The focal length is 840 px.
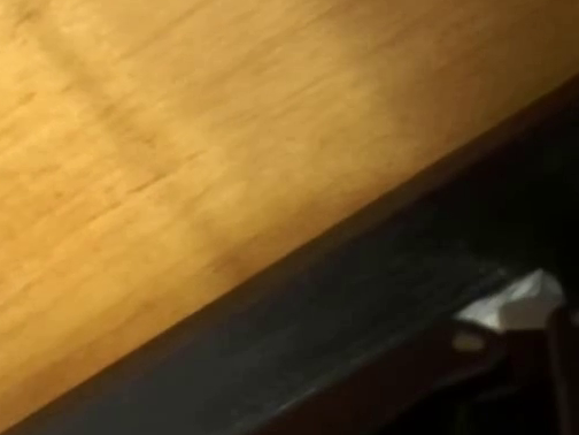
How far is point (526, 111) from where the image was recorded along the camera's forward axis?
163 millimetres

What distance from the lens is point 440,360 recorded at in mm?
114

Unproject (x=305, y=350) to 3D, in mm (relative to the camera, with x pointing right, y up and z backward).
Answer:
(4, -28, -184)

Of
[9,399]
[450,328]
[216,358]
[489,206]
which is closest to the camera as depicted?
[450,328]

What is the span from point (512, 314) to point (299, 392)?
0.05 metres

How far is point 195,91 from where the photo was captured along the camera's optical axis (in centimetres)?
22.4

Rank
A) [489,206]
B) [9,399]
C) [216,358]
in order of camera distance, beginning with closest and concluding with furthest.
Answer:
1. [489,206]
2. [216,358]
3. [9,399]

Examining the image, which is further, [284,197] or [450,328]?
[284,197]

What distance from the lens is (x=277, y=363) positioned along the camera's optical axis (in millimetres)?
186

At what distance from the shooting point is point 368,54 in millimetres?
211

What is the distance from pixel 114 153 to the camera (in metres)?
0.24

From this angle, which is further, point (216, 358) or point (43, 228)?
point (43, 228)

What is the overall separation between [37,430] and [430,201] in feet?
0.35

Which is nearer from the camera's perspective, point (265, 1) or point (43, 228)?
point (265, 1)

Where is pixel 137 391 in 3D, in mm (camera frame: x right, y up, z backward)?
(-32, -38, -195)

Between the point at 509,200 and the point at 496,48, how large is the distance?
5.8 centimetres

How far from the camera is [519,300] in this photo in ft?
0.55

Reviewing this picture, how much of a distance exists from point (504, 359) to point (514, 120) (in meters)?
0.06

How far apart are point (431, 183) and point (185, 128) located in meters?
0.08

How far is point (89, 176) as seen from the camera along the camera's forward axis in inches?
9.45

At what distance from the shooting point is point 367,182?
0.23 meters

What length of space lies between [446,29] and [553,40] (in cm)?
2.7

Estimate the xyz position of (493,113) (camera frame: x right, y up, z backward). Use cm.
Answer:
(5.2, 2.7, -21.1)
